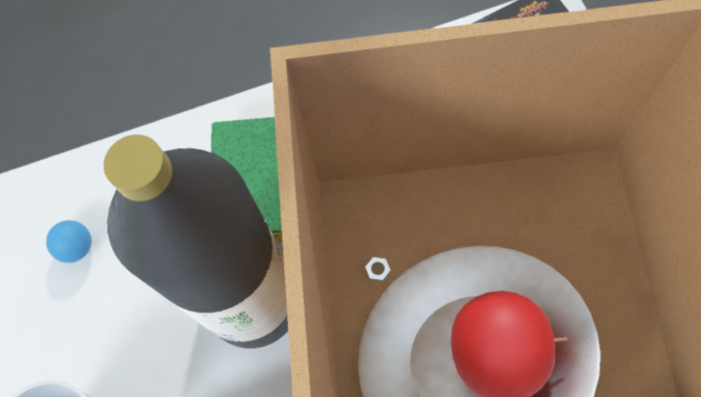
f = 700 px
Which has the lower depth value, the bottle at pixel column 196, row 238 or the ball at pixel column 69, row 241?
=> The bottle.
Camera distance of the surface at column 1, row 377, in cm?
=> Approx. 62.5 centimeters.
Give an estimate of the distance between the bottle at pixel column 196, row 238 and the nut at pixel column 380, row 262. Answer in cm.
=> Approx. 27.1 centimeters.
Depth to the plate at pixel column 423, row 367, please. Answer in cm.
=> Approx. 58.9 centimeters.
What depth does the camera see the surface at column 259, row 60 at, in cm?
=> Approx. 179.5 centimeters.
